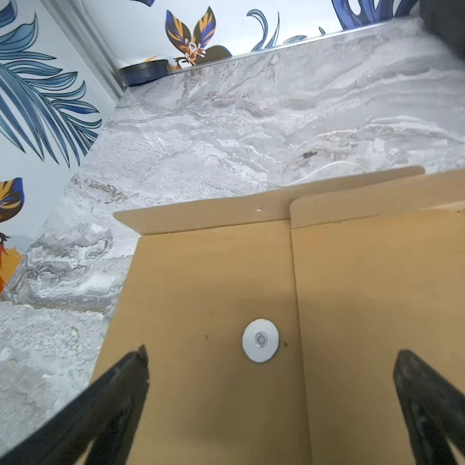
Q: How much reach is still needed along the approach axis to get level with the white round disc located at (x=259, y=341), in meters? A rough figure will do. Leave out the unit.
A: 0.05
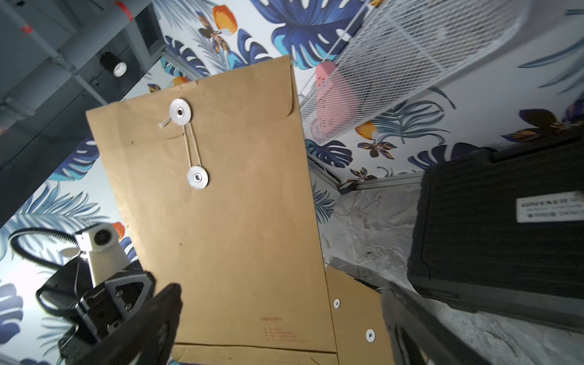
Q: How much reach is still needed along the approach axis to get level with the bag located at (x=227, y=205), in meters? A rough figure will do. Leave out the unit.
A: 0.12
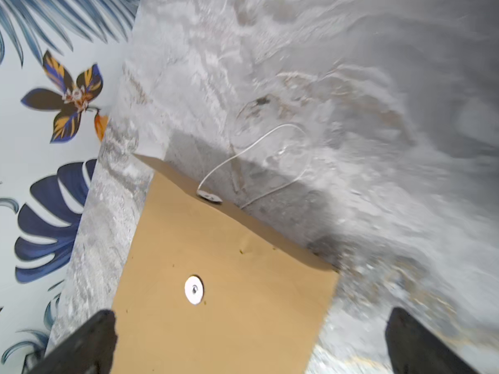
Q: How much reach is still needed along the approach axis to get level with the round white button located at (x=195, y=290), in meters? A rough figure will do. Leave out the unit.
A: 0.13
